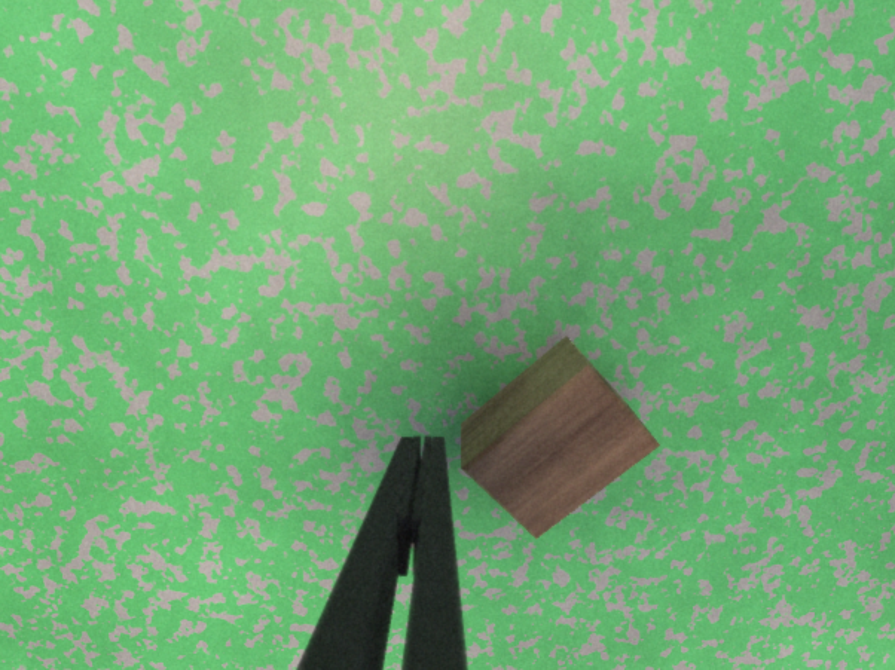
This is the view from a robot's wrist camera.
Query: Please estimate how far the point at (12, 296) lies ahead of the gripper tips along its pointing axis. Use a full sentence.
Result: Ignoring sideways offset, the point at (12, 296) is ahead of the fingertips along the gripper's axis by 3 cm.
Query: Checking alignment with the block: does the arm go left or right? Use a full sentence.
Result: With the gripper as reference, the block sits to the right.
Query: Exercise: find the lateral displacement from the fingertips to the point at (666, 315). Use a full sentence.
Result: I need to move sideways to line up with the point at (666, 315), and the move is 8 cm right.
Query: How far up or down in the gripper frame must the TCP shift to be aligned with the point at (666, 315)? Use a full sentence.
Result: The gripper's vertical error to the point at (666, 315), expressed in its own frame, is 3 cm up.
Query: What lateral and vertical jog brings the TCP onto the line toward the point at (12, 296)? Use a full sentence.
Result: The planar move that aligns the end effector with the point at (12, 296) is 13 cm left and 4 cm up.
